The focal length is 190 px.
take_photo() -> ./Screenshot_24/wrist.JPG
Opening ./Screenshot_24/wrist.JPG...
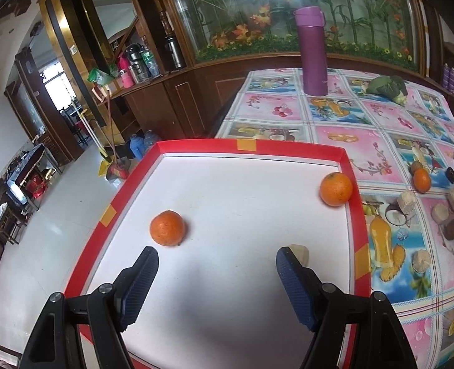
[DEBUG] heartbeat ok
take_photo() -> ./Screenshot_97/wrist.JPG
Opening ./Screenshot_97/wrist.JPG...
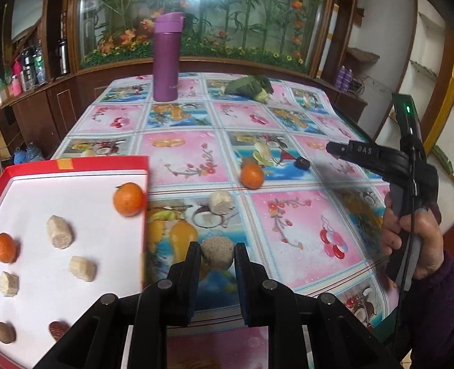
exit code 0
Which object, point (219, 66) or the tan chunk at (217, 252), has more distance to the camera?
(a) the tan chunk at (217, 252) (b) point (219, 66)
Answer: b
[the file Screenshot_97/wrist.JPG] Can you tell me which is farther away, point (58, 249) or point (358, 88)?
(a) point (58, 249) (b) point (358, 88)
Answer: b
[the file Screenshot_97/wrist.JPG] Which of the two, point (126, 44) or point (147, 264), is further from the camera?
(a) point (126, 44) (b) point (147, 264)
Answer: a
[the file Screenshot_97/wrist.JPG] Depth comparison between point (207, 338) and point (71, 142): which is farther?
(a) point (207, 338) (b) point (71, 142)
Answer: b
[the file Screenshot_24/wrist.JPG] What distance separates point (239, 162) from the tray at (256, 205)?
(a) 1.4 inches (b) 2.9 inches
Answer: b
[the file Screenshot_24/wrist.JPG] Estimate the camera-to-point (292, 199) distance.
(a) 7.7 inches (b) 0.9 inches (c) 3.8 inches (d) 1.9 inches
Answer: a
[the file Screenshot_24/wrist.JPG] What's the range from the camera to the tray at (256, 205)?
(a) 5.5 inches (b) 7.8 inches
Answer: b
